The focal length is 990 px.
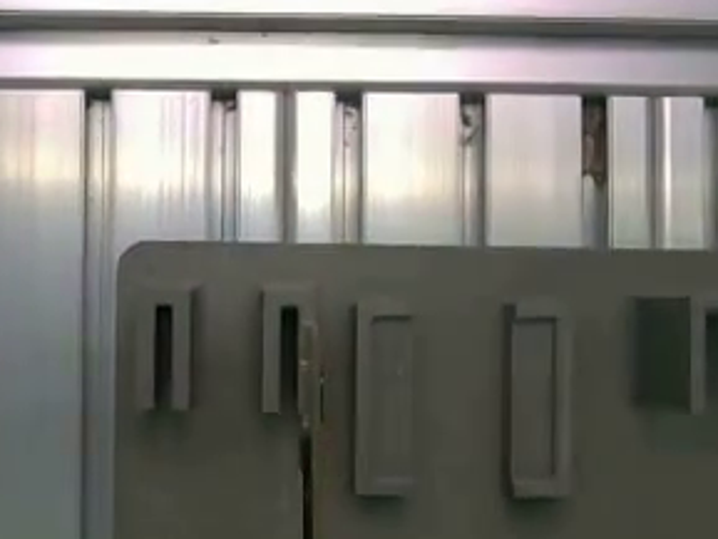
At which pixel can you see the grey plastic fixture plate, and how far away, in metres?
[460,530], 0.309 metres

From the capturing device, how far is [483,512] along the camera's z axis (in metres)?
0.310

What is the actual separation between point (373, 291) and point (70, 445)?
107 mm

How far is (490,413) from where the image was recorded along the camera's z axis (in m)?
0.311

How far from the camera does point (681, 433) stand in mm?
319

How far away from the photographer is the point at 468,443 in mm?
309

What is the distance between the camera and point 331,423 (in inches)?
11.85

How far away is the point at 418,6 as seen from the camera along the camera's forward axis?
319 millimetres

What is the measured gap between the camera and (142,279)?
0.299m

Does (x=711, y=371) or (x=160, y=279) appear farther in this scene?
(x=711, y=371)

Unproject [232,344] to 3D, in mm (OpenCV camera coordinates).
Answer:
(-39, 23, 301)

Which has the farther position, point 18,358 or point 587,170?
point 587,170

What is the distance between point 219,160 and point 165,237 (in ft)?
0.100

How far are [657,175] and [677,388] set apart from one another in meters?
0.077

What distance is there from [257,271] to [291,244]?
0.045 ft

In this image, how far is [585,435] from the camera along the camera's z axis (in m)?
0.315

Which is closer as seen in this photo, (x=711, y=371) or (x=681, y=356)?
(x=681, y=356)

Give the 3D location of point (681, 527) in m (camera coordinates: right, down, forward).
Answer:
(0.100, 0.081, 0.318)
